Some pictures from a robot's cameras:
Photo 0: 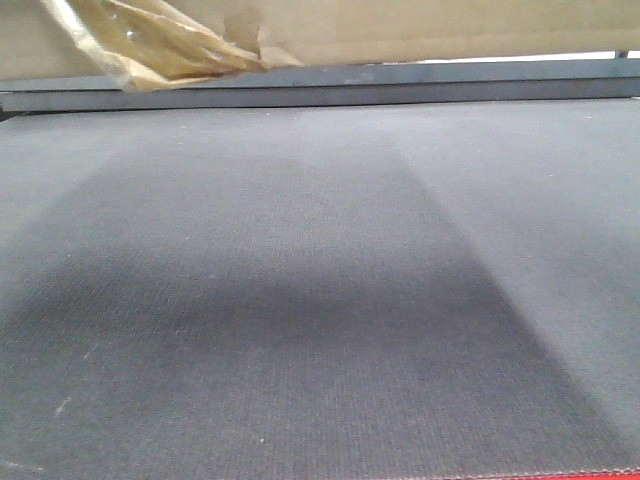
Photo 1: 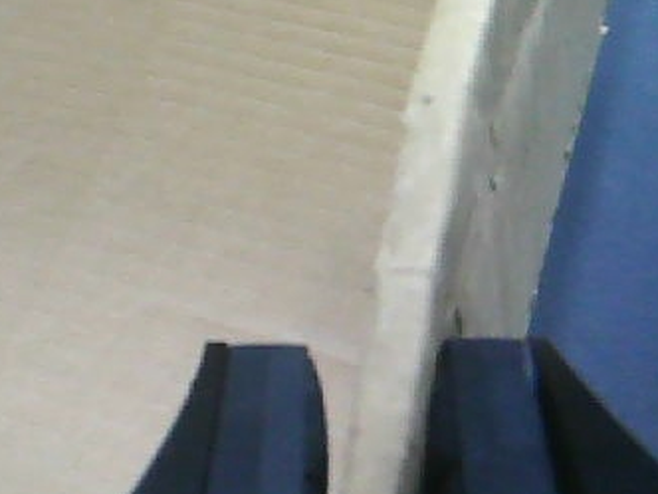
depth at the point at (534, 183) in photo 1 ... 21.0 centimetres
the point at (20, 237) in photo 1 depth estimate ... 32.0 centimetres
